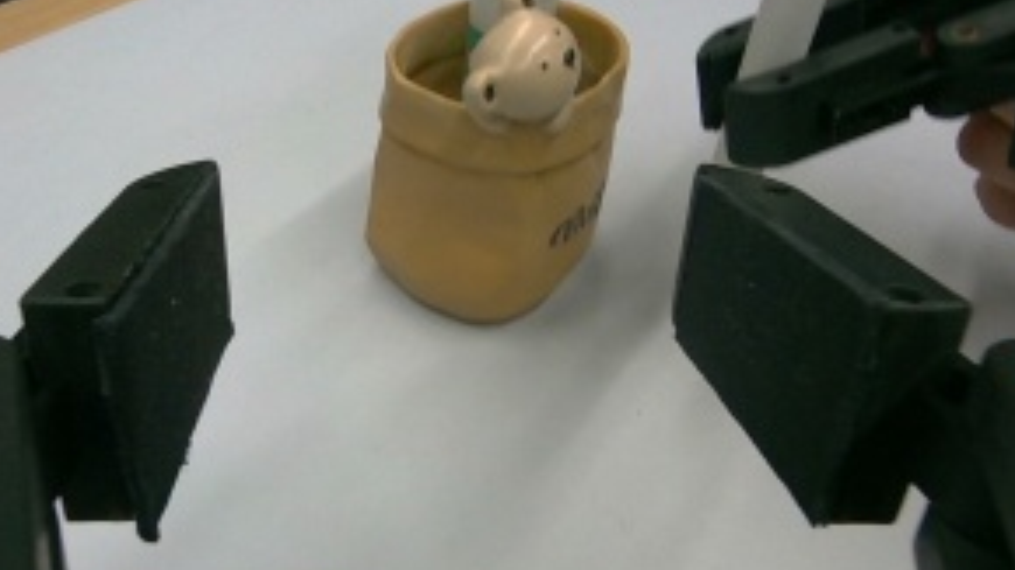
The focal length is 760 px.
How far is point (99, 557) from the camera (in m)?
0.193
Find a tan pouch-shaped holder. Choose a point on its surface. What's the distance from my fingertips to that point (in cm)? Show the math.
Where the fingertips would meet: pixel (468, 295), depth: about 11.2 cm
Tan pouch-shaped holder: pixel (484, 201), depth: about 21.8 cm
Ahead = object depth - fingertip depth = 21.8 - 11.2 = 10.6 cm
Right of the fingertips: about 1.5 cm
Down from the fingertips: about -2.1 cm
Distance = sqrt(ahead^2 + right^2 + down^2) = sqrt(10.6^2 + 1.5^2 + (-2.1)^2) = 10.9 cm
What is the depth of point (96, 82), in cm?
36.2
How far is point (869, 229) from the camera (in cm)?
28.3
